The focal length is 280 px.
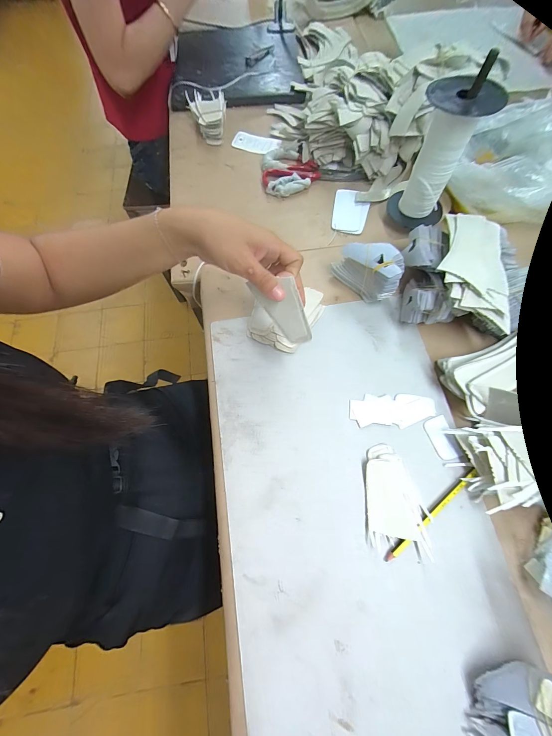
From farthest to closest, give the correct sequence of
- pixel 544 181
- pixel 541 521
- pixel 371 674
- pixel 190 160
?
1. pixel 190 160
2. pixel 544 181
3. pixel 541 521
4. pixel 371 674

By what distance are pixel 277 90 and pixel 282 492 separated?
0.84 metres

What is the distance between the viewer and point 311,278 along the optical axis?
45.4 cm

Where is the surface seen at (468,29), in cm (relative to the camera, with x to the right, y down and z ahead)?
(52.5, -92.5, 76.2)

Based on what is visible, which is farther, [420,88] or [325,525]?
[420,88]

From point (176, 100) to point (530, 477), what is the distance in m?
0.96

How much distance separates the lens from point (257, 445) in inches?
14.05

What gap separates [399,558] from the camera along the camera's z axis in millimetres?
311

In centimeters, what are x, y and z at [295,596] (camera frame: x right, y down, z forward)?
(2.1, 24.6, 30.0)

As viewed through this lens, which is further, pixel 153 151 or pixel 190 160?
pixel 153 151

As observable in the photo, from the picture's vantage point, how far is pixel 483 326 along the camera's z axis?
0.40m

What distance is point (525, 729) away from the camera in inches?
9.33

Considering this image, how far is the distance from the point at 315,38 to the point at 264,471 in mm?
1075

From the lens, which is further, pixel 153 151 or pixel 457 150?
pixel 153 151

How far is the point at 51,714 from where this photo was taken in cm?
81.4

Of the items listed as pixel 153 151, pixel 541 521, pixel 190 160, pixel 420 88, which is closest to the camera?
pixel 541 521

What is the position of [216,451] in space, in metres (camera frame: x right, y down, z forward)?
(-0.076, 0.107, 0.356)

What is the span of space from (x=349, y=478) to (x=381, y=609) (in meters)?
0.13

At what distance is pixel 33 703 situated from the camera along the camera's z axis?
818 millimetres

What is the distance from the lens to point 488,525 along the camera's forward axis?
32.3 centimetres

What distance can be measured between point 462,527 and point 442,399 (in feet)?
0.50

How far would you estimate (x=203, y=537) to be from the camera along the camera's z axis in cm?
38.7

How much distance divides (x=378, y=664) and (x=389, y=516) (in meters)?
0.14
